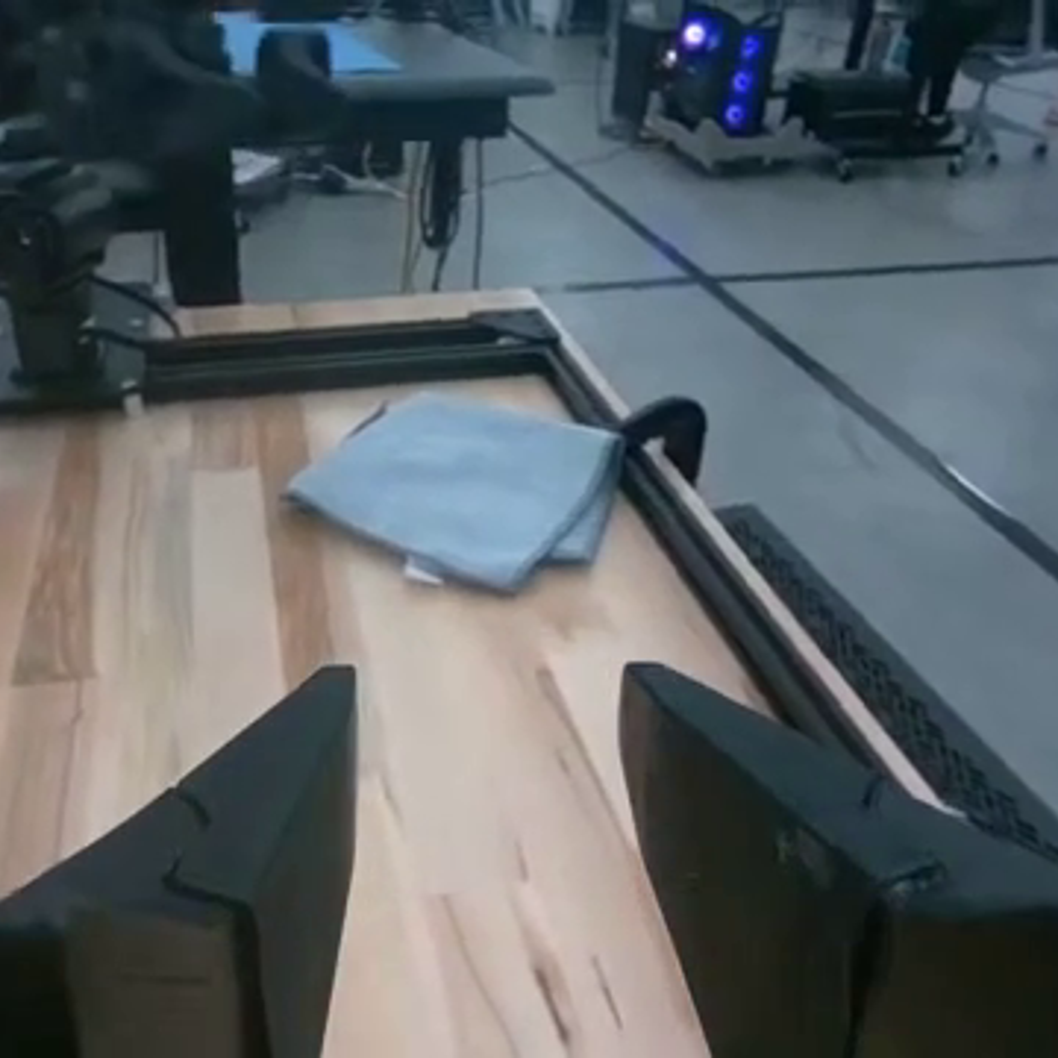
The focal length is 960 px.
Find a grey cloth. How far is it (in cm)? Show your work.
Location: (468, 483)
Endpoints: (322, 458), (605, 523)
Apparent size = sqrt((605 - 322)^2 + (523 - 458)^2) = 290 px
Real size ≈ 17.8 cm
Distance = focal length * real size / apparent size = 960 * 17.8 / 290 = 58.9 cm
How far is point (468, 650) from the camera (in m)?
0.486
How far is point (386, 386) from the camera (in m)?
0.726
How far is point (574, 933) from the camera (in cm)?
35.8
